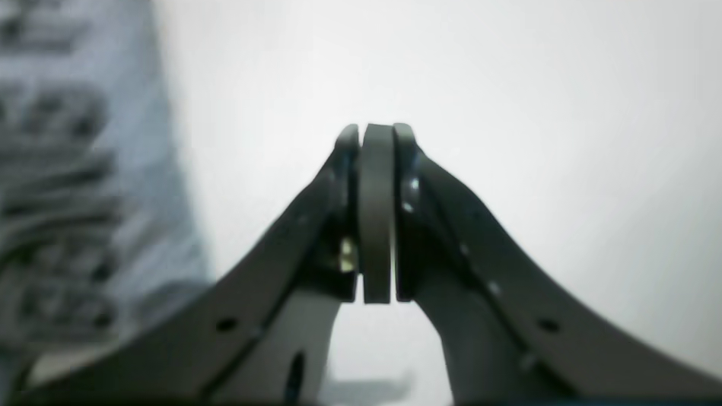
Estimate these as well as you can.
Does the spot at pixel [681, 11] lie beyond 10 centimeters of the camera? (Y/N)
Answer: Y
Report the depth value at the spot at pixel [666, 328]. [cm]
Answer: Around 29.3 centimeters.
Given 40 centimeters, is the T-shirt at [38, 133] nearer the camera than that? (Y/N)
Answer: Y
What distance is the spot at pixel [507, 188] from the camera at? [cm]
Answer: About 26.4 centimeters from the camera.
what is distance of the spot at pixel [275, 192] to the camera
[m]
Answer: It's 0.230 meters away.
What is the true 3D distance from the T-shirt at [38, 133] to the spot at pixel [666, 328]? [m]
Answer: I get 0.403 meters.
